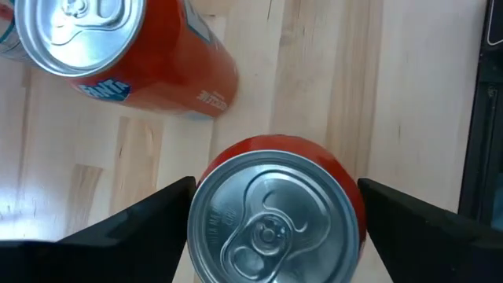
the red can at <274, 220> from gripper fingertips (cm) = 2.8
